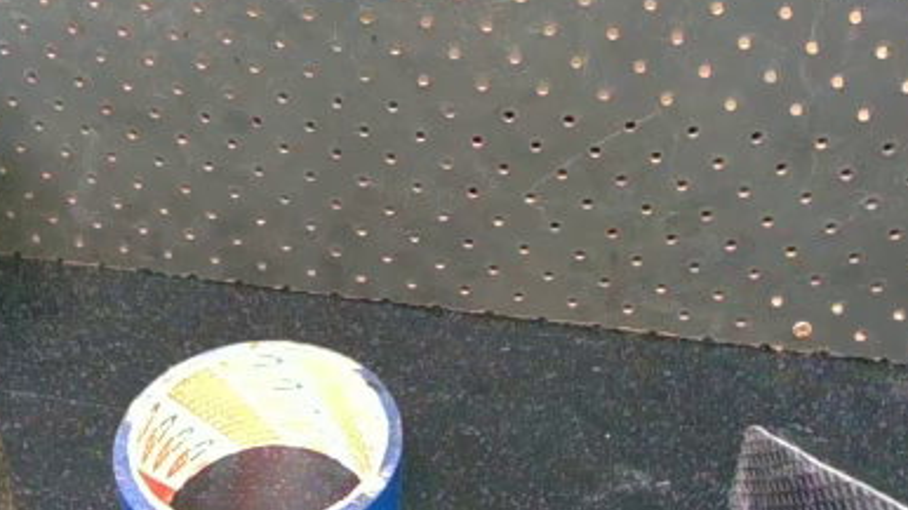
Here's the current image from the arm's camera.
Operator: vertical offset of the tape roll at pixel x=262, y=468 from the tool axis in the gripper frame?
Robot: down: 15.8 centimeters
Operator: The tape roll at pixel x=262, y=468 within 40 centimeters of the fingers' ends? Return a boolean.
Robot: true
